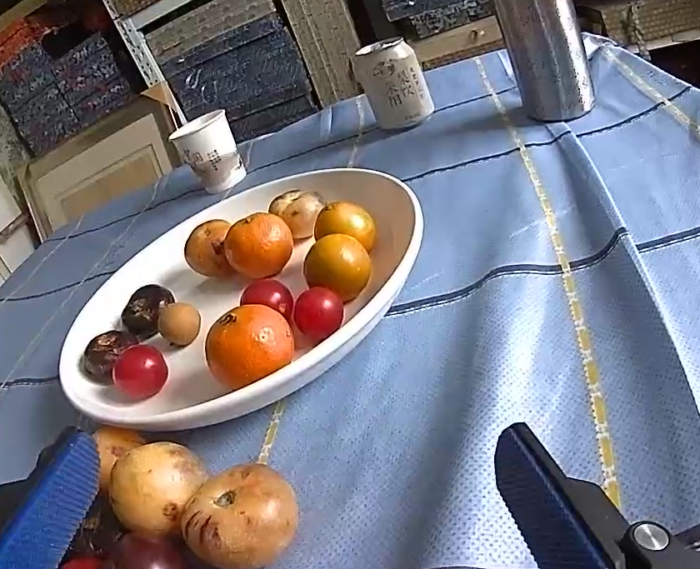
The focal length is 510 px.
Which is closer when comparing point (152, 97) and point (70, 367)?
point (70, 367)

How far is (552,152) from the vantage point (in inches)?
14.36

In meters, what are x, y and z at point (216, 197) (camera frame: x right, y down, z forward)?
(-0.153, -0.101, 0.573)

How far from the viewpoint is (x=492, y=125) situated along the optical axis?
1.474ft

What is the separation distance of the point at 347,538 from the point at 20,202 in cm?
178.9

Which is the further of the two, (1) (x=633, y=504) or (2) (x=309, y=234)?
(2) (x=309, y=234)

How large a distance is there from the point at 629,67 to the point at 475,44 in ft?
3.00

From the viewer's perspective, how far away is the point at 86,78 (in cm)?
139.7

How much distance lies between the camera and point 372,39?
135.7cm

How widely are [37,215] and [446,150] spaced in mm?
1531

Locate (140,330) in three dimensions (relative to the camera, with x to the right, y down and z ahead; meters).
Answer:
(-0.144, 0.032, 0.332)

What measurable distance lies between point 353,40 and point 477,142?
1.03m

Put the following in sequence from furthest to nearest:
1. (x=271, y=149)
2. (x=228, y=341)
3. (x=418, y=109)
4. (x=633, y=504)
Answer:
(x=271, y=149), (x=418, y=109), (x=228, y=341), (x=633, y=504)

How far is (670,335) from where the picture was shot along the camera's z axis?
0.602ft

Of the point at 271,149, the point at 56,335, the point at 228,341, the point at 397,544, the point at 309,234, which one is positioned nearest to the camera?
the point at 397,544

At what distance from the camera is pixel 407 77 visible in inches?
19.24

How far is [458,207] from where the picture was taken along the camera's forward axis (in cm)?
35.0

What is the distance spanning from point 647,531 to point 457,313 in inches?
7.74

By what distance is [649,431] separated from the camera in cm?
16.2

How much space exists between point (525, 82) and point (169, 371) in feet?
1.22

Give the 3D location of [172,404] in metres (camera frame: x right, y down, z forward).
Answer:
(-0.098, 0.067, 0.267)

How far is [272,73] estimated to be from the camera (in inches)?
53.06

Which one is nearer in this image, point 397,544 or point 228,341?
point 397,544
